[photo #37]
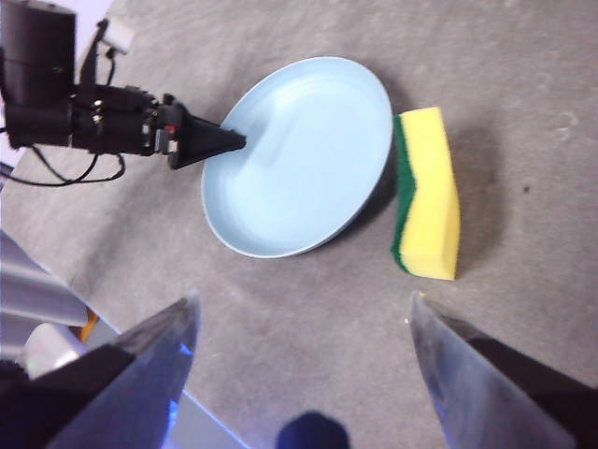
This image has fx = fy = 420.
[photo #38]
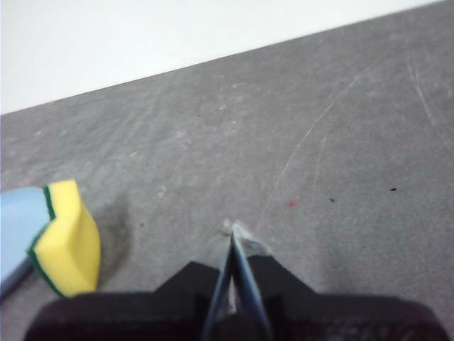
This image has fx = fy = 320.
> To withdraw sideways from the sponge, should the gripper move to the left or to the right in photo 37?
left
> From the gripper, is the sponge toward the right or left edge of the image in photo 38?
left
